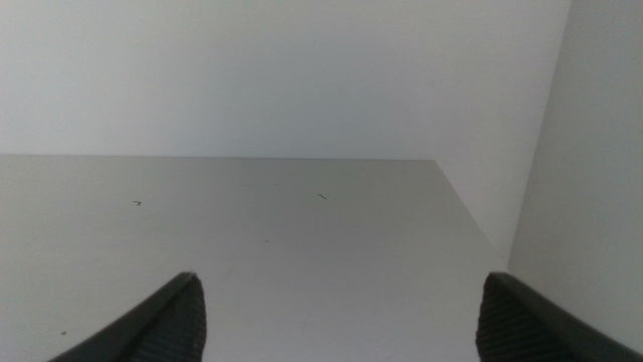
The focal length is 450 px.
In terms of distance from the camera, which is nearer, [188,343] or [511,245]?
[188,343]

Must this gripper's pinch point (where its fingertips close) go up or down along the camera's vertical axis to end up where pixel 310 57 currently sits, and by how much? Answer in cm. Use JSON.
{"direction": "up", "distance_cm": 19.6}

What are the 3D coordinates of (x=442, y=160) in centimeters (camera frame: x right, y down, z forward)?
(18.7, -3.4, 66.5)

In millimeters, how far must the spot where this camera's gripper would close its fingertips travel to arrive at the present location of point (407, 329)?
261

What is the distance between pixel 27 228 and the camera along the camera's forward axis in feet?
1.560

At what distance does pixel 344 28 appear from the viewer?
1.900ft

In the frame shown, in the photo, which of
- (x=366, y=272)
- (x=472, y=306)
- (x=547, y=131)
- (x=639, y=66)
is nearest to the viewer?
(x=472, y=306)

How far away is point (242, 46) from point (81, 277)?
1.097ft

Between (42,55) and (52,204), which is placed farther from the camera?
(42,55)

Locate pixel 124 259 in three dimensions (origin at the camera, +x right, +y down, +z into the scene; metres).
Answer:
(-0.180, 0.072, 0.431)

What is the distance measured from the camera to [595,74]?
0.530 meters

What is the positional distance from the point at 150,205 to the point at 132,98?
0.569ft

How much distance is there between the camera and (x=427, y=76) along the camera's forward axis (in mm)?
610

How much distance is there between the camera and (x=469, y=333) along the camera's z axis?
1.167 ft

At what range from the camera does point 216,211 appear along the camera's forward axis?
1.694ft

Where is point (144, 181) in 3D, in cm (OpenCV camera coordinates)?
(-21.8, -0.2, 58.2)

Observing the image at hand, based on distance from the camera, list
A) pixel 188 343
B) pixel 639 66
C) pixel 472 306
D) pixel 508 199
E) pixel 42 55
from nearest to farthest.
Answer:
pixel 188 343 < pixel 472 306 < pixel 639 66 < pixel 42 55 < pixel 508 199

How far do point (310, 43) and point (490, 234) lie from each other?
40.9 centimetres

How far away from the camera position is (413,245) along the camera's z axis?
0.465m

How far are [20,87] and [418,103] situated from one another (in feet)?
1.746

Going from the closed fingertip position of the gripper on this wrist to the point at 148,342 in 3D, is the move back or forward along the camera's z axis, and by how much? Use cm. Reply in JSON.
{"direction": "back", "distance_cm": 3.3}

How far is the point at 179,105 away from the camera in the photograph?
2.025 feet

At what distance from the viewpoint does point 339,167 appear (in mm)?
642

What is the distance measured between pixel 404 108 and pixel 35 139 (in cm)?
51.5

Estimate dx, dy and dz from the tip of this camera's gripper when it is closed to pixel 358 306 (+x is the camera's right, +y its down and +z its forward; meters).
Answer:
(0.029, 0.071, 0.262)

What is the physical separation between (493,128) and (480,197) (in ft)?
0.364

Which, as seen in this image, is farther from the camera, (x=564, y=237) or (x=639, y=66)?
(x=564, y=237)
